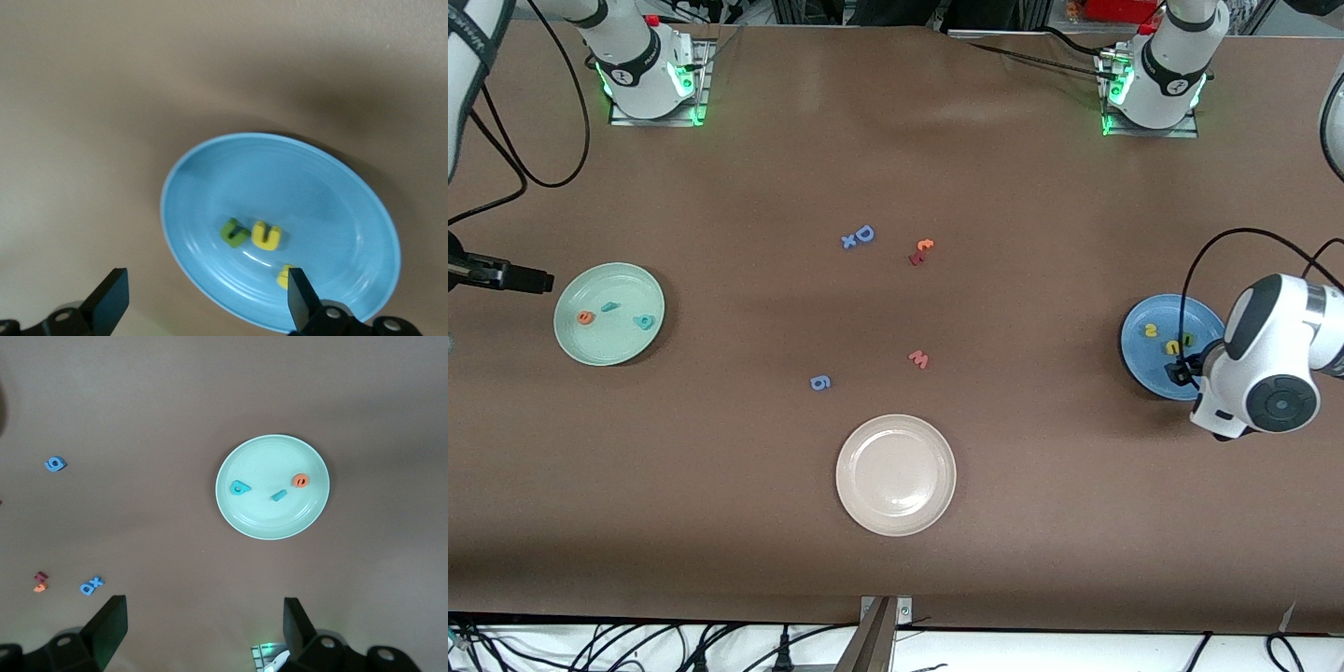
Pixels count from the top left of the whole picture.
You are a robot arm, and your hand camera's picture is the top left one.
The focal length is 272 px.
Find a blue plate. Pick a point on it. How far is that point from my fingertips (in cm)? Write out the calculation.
Where the fingertips would meet: pixel (209, 273), depth: about 16.4 cm
Blue plate: pixel (315, 189), depth: about 20.3 cm
Ahead = object depth - fingertip depth = 20.3 - 16.4 = 3.9 cm
Right of the fingertips: about 7.7 cm
Down from the fingertips: about -4.8 cm
Total distance = sqrt(ahead^2 + right^2 + down^2) = sqrt(3.9^2 + 7.7^2 + (-4.8)^2) = 9.9 cm
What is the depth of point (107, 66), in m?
0.236
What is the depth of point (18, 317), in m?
0.613
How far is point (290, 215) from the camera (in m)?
0.221
